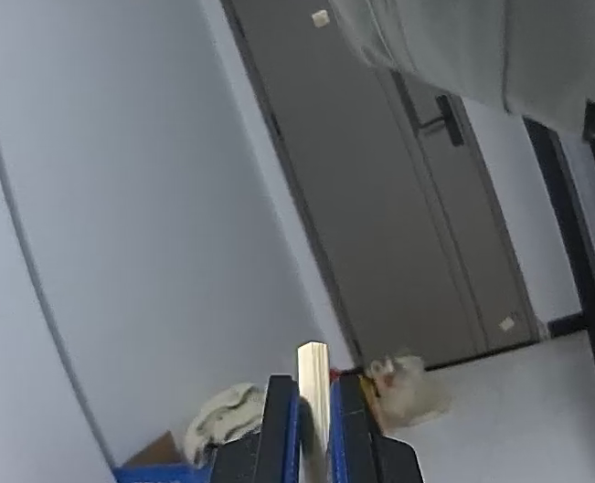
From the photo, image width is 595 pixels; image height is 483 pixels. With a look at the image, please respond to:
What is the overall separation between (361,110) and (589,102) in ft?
6.871

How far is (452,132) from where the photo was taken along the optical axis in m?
2.100

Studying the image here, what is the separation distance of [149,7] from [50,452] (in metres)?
1.647

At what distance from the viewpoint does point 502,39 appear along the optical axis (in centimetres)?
19.9

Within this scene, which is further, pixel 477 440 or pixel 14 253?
pixel 477 440

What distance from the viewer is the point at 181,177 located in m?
1.859

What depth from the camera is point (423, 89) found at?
2.116m

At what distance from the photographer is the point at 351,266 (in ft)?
7.753

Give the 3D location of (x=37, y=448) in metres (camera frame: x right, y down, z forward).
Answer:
(-0.556, 0.439, 1.045)

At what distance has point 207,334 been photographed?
1716mm

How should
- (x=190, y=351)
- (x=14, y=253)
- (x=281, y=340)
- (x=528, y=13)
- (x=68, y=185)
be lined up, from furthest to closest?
(x=281, y=340)
(x=190, y=351)
(x=68, y=185)
(x=14, y=253)
(x=528, y=13)

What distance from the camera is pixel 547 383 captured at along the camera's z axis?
1687mm

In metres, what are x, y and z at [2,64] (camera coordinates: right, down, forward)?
(-0.783, -0.466, 1.286)

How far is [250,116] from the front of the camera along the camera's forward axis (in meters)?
2.379

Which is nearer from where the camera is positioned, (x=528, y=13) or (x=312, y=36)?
(x=528, y=13)

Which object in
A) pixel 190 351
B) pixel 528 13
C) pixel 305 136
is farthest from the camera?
pixel 305 136

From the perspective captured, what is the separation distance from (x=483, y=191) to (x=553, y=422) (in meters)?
0.975

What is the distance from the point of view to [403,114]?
85.49 inches

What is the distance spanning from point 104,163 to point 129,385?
2.073ft

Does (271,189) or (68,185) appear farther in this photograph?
(271,189)

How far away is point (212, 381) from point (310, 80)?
4.322ft

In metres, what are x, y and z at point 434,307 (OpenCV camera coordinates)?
(0.561, 0.270, 2.249)

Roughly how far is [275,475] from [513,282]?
7.165ft
